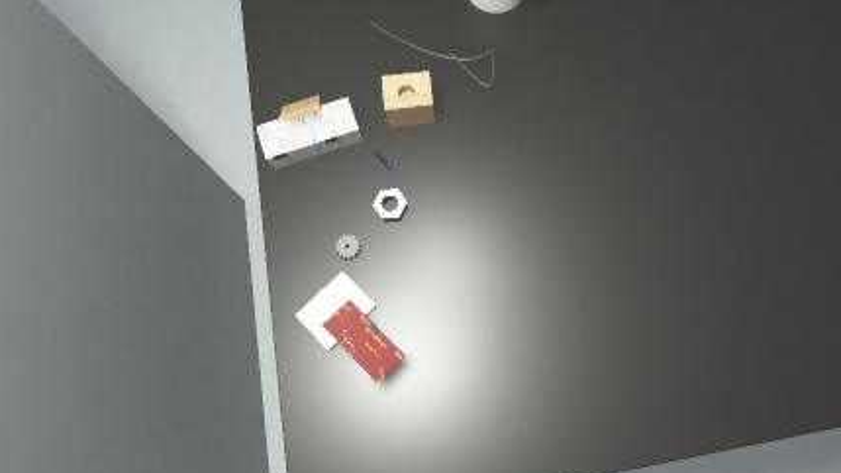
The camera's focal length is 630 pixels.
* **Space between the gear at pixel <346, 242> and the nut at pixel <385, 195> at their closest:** 1.6 inches
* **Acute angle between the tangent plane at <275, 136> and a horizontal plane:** 0 degrees
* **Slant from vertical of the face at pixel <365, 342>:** 79 degrees
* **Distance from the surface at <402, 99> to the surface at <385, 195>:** 5.4 inches
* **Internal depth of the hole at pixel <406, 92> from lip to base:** 0.7 inches
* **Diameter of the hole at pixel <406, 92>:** 0.9 inches
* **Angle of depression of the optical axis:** 72 degrees
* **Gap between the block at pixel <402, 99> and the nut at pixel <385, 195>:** 4.0 inches
